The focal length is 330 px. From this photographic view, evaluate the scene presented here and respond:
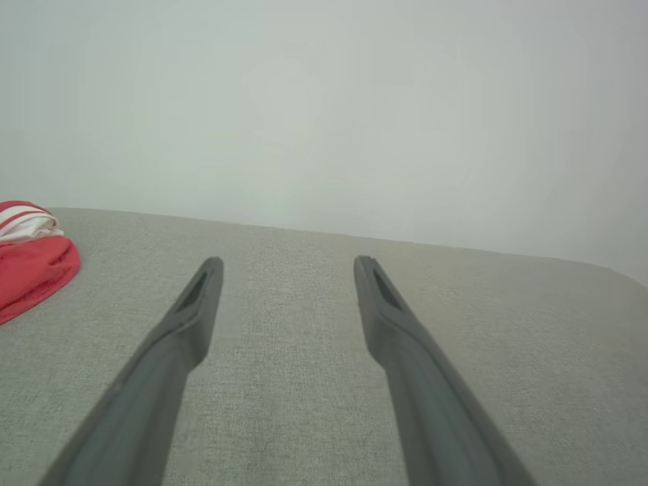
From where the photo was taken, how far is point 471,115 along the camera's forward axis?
2.181 ft

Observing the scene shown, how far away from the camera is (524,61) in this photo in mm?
637

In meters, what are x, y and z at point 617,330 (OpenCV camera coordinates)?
(0.350, 0.105, 0.413)

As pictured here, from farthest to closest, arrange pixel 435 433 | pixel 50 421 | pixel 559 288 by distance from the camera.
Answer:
pixel 559 288
pixel 50 421
pixel 435 433

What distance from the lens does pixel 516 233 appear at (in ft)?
2.610

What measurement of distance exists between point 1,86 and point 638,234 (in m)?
1.382

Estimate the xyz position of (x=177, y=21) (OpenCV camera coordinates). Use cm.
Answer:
(-23.4, -35.9, 50.7)

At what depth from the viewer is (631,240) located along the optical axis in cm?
85.8

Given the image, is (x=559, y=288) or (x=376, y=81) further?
(x=376, y=81)

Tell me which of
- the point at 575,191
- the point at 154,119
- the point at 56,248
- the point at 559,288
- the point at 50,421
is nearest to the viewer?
the point at 50,421

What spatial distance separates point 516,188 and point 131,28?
796 millimetres

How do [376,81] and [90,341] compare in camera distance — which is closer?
[90,341]

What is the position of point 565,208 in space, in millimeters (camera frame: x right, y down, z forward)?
(540, -77, 787)

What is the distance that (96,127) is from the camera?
541 millimetres

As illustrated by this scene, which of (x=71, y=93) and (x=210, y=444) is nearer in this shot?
(x=210, y=444)

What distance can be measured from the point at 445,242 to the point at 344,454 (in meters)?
0.642

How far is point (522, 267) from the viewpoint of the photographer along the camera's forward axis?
54.5 centimetres

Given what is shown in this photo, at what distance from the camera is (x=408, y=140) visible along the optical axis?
0.664m

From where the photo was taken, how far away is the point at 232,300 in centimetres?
30.2

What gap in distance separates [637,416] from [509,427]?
0.462ft

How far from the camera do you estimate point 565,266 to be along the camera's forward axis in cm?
59.4

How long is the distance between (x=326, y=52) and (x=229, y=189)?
29.7 cm

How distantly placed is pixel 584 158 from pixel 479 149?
9.58 inches
